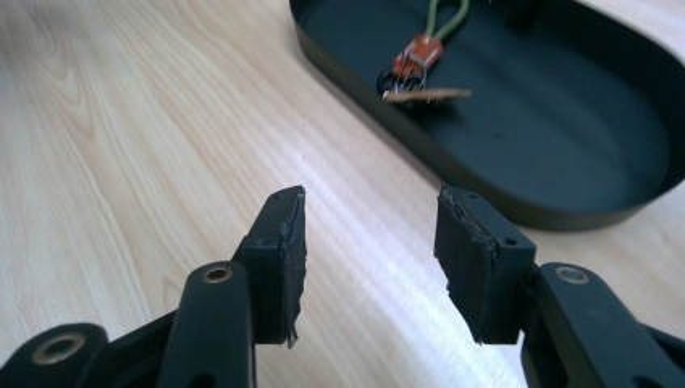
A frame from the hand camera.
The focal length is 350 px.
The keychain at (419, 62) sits 25 centimeters from the camera.
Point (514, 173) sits 21 centimeters from the camera.
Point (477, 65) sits 26 centimeters from the camera.
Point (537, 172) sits 21 centimeters from the camera.
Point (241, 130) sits 25 centimeters from the camera.
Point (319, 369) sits 17 centimeters from the camera.
